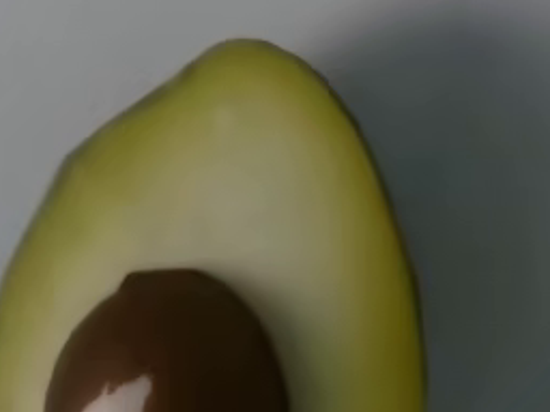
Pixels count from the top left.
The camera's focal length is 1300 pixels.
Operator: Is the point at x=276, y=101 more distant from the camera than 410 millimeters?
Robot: No
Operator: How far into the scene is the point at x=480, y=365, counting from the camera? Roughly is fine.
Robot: 23 centimeters
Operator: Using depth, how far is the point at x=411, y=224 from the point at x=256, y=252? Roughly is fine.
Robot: 4 centimeters
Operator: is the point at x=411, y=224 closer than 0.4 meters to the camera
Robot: Yes
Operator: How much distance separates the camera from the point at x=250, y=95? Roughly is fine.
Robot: 19 centimeters
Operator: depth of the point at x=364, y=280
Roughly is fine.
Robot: 19 centimeters
